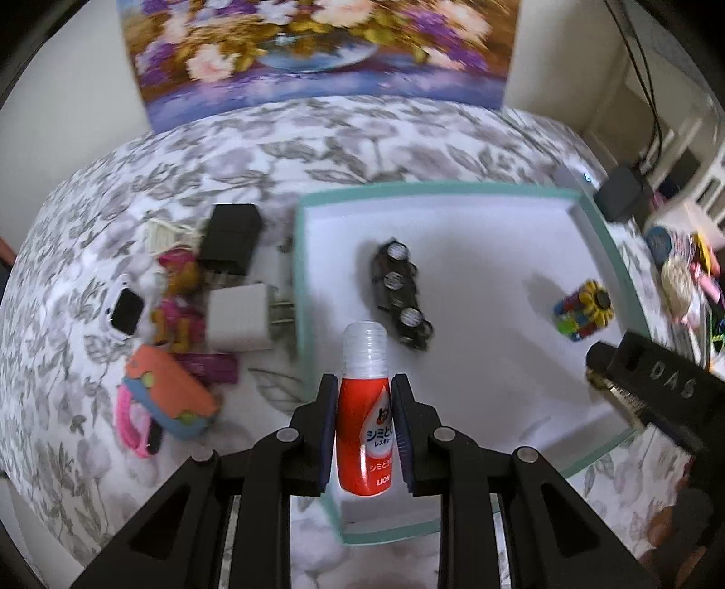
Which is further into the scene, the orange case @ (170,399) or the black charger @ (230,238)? the black charger
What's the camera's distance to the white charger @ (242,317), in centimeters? 16.2 cm
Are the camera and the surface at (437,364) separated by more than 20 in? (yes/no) no
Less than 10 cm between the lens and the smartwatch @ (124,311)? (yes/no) no
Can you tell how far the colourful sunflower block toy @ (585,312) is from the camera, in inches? 5.9 in
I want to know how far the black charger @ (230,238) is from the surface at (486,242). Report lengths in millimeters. 202 mm
